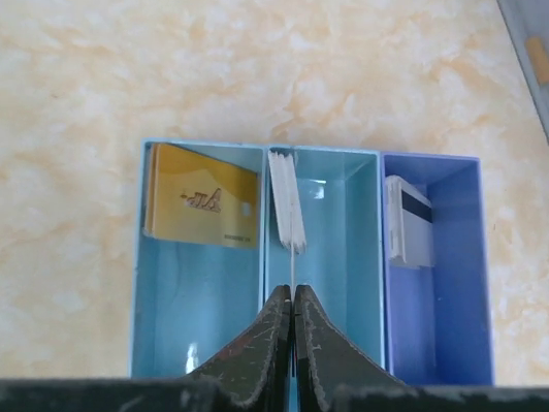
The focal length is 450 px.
Input: Give your best guess for how wide the gold credit card @ (203, 212) is.
1) 1.5in
2) 0.7in
3) 1.0in
4) 2.2in
Output: 4
